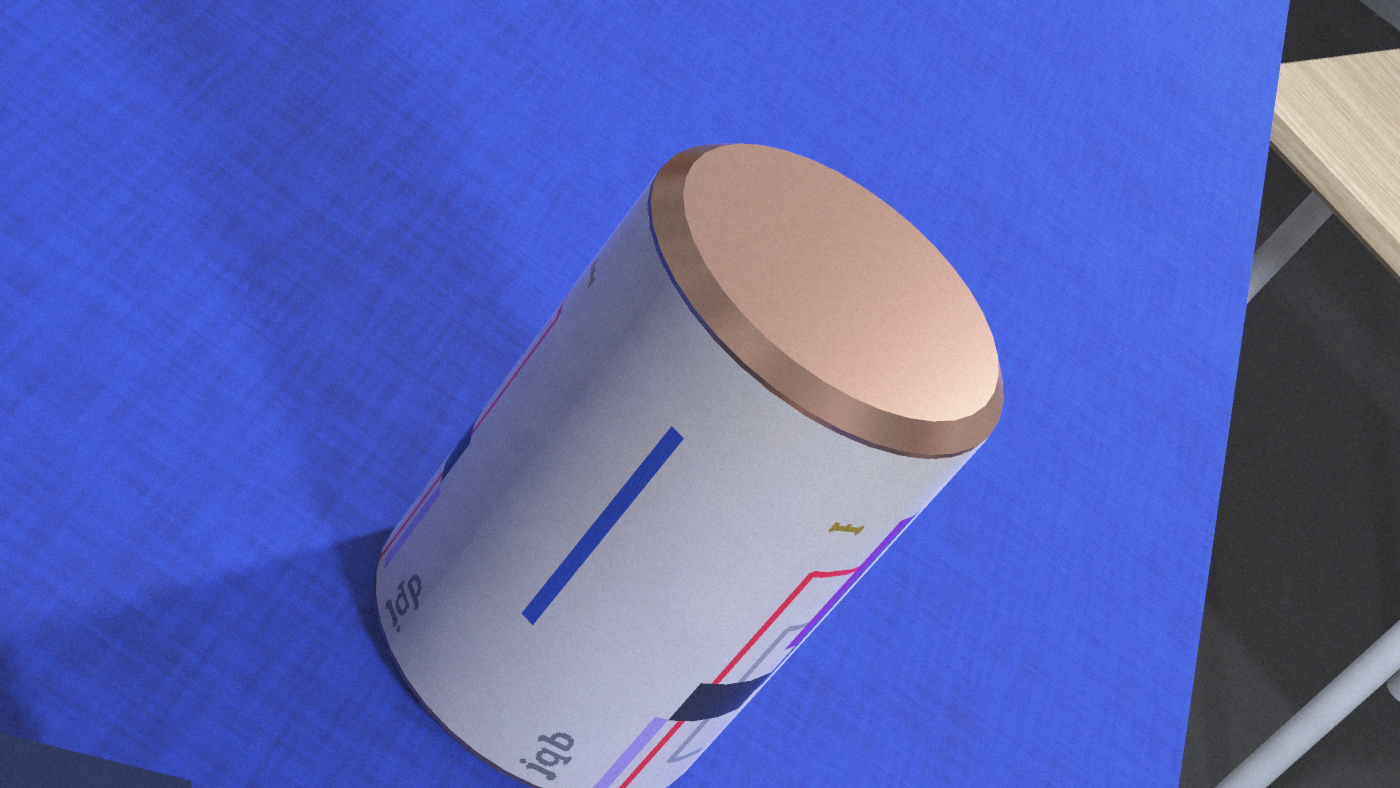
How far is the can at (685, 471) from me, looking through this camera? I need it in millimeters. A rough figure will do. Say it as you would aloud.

Four hundred twenty-nine millimetres.

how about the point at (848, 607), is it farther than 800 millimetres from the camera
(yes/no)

No.

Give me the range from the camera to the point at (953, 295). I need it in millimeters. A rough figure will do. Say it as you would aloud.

Four hundred sixty-three millimetres.

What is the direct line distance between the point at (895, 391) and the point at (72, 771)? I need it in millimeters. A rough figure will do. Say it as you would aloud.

One hundred forty-seven millimetres.

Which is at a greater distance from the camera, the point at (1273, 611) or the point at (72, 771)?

The point at (1273, 611).

